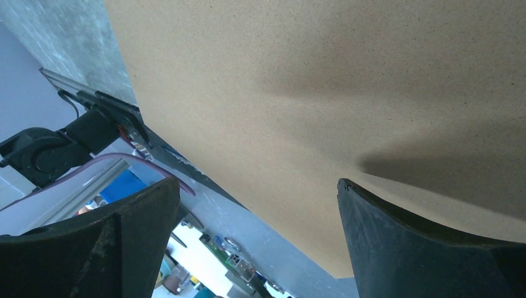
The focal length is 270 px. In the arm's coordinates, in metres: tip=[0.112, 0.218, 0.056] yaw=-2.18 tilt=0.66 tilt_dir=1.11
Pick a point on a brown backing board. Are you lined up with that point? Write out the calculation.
Brown backing board: pixel (304, 93)
Where the gripper would land if lowered straight down: (299, 134)
Gap right in the picture ≈ -0.002 m
Gap up in the picture ≈ 0.033 m
Picture right, in the arm's axes = (cos(yaw), sin(yaw)) = (cos(-2.18), sin(-2.18)) = (-0.572, -0.820)
Picture up, in the arm's axes = (-sin(yaw), cos(yaw)) = (0.820, -0.572)
Move = gap right × picture right + gap up × picture up = -0.002 × (-0.572, -0.820) + 0.033 × (0.820, -0.572) = (0.028, -0.017) m
New position = tip + move = (0.112, 0.218) + (0.028, -0.017) = (0.140, 0.201) m
Distance to move = √(0.028² + (-0.017)²) = 0.033 m
Lined up (within 0.02 m)? 0.033 ≥ 0.02, so no
